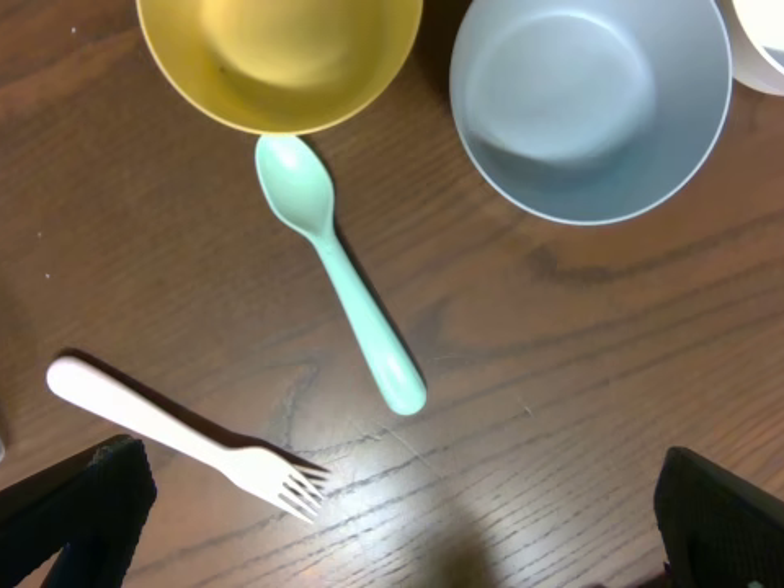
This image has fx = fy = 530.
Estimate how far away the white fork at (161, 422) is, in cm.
28.2
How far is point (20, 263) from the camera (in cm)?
27.4
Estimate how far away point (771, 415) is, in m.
0.290
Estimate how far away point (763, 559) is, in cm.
6.8
